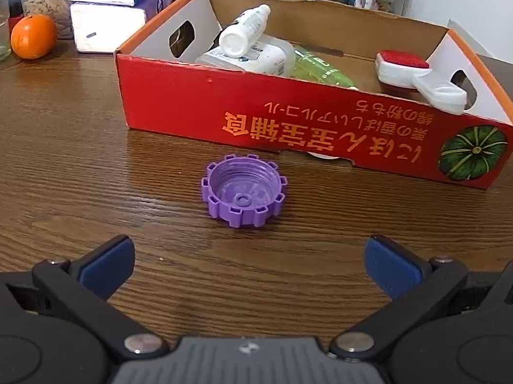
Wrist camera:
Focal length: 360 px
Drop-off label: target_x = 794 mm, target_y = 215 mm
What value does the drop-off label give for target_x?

The label gives a target_x value of 794 mm.

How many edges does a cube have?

Twelve edges

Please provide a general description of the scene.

A gripper with two fingers is positioned above a brown wooden table, facing a small plastic item. Behind that item is an open cardboard box with printed Japanese text, holding several household items. A round fruit and other objects are partly visible at the upper left.

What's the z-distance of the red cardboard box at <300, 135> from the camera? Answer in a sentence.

Seen from the camera, the red cardboard box at <300, 135> lies at a depth of 27.1 centimeters.

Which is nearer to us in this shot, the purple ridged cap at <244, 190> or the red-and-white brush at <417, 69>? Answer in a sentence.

Of the purple ridged cap at <244, 190> and the red-and-white brush at <417, 69>, the one in front from the camera's view is the purple ridged cap.

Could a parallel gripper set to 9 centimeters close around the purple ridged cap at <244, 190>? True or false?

true

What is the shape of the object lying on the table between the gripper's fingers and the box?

Round, with a notched rim

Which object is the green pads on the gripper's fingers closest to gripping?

The pads are blue, not green.

